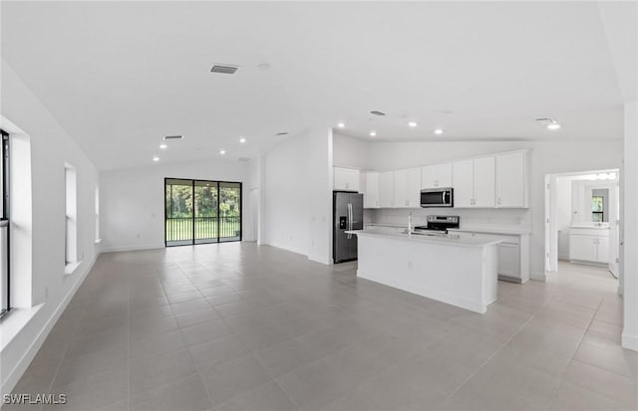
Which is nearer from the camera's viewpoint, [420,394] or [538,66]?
[420,394]

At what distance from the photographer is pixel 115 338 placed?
2904 mm

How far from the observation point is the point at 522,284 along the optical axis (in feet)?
16.3

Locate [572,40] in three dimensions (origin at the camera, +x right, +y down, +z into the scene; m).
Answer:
(1.85, -1.21, 2.05)

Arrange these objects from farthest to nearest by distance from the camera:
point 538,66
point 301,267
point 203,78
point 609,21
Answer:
point 301,267, point 203,78, point 538,66, point 609,21

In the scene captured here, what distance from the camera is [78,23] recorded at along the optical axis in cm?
176

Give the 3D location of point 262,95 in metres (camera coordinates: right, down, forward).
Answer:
(-0.78, -1.53, 3.88)

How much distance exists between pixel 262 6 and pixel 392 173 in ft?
19.0

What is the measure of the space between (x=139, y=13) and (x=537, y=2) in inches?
98.4

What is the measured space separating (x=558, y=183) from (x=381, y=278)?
5.33 meters

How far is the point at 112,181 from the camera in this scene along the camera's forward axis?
28.0 ft

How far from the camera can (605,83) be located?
2.66 meters

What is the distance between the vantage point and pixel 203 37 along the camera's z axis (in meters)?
2.26

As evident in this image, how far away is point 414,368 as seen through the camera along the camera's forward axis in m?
2.33

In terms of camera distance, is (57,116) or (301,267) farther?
(301,267)

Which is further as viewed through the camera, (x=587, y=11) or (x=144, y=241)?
(x=144, y=241)

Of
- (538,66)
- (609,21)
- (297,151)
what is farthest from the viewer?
(297,151)

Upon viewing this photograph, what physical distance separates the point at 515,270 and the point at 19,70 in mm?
6865

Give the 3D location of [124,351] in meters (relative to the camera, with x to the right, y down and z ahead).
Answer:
(-1.82, 1.37, 2.63)

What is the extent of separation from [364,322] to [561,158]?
15.8 feet

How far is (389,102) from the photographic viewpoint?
3980 millimetres

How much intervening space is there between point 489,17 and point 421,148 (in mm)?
5228

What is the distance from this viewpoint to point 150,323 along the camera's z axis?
326 cm
